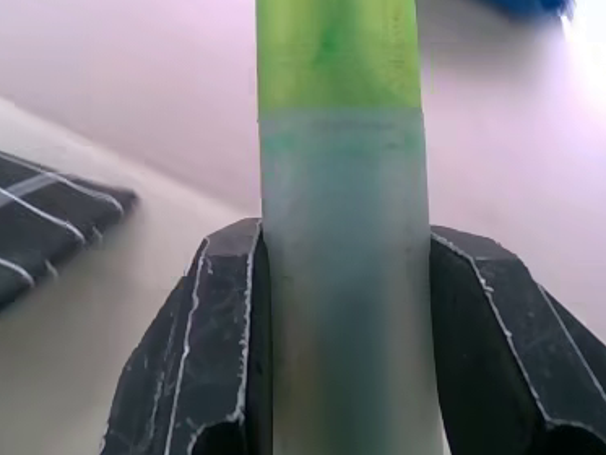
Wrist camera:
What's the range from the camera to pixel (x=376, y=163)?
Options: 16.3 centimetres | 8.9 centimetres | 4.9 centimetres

8.9 centimetres

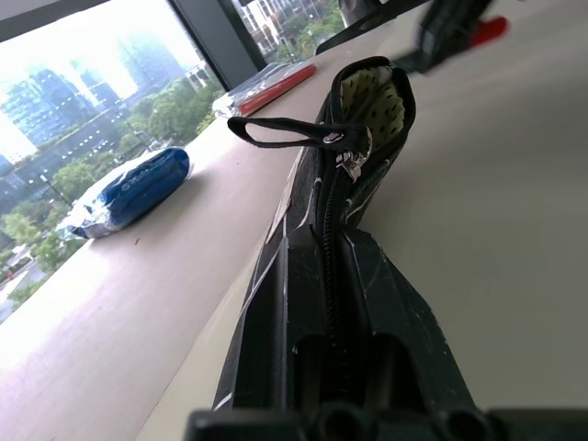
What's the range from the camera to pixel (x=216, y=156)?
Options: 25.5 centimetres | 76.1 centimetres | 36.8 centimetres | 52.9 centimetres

52.9 centimetres

